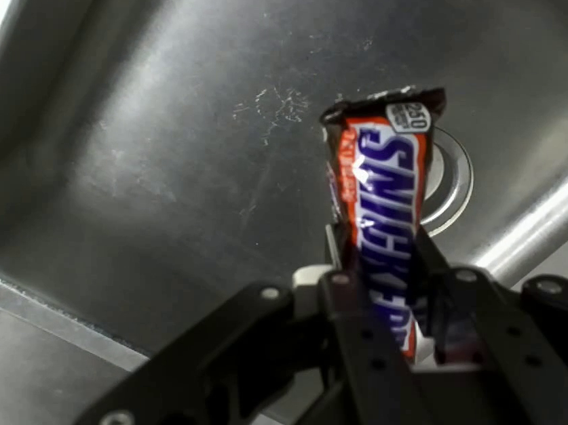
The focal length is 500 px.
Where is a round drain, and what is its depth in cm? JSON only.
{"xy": [451, 175], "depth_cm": 43.2}
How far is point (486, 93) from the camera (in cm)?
39.3
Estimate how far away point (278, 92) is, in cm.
39.3
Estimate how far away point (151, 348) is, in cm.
36.8
